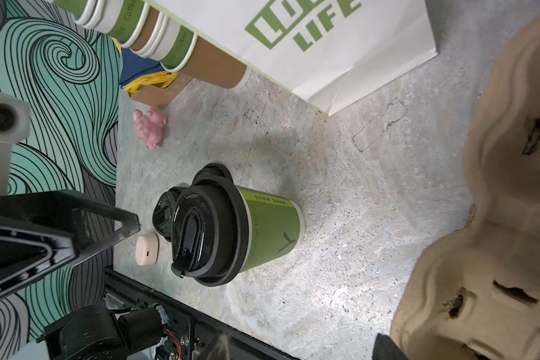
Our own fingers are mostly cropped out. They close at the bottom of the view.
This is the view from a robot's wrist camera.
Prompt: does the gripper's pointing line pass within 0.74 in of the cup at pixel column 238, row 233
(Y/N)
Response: N

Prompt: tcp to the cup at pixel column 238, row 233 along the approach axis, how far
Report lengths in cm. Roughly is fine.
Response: 10 cm

